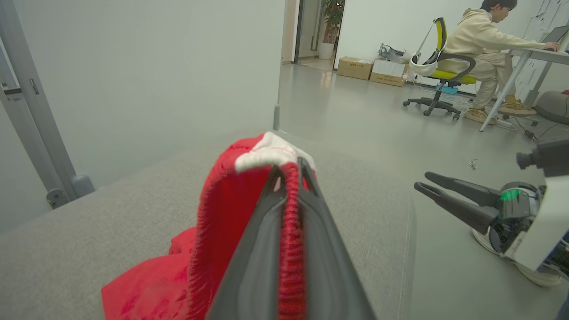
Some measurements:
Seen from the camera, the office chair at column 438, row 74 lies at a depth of 87 inches.
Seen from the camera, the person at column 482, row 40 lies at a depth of 75 inches.
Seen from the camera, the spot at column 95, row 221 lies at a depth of 12 inches.
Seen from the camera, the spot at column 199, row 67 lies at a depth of 31 inches.
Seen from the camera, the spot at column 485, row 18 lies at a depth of 72 inches.
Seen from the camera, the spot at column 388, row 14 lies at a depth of 129 inches.
